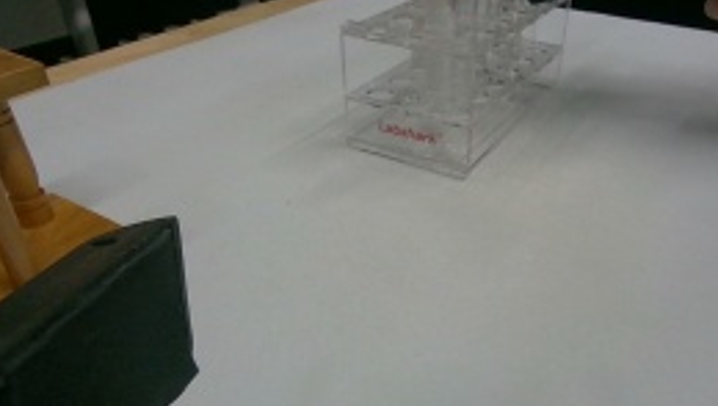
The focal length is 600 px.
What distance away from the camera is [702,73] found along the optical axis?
0.450 meters

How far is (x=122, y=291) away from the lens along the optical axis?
2.96 inches

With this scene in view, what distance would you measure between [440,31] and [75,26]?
5.508 feet

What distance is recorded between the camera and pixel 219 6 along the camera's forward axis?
105.04 inches

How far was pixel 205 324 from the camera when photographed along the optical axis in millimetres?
242

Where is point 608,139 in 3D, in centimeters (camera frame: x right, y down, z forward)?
(15.6, -4.0, 36.1)

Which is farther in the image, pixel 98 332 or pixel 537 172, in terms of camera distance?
pixel 537 172

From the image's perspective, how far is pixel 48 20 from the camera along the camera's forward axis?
1.746 m

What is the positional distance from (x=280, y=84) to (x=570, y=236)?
10.14 inches

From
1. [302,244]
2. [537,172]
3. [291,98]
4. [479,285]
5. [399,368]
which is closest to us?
[399,368]

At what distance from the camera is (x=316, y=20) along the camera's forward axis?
0.586m

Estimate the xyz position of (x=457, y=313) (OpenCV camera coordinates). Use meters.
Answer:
(0.040, 0.045, 0.240)

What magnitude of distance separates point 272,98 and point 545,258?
0.240m

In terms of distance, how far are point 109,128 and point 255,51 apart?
0.527ft

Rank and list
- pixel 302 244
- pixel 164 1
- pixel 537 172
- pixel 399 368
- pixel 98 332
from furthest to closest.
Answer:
pixel 164 1 → pixel 537 172 → pixel 302 244 → pixel 399 368 → pixel 98 332

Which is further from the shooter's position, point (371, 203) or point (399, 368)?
point (371, 203)

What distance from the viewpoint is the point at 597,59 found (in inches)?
19.03

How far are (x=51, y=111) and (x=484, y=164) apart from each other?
0.288m

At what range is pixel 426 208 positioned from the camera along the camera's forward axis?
1.004 ft

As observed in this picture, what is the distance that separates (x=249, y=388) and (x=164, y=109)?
0.851 ft

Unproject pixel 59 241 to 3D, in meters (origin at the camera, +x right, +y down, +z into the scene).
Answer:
(-0.126, 0.017, 0.268)

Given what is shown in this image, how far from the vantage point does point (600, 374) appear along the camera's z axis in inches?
8.21

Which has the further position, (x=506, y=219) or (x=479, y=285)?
(x=506, y=219)
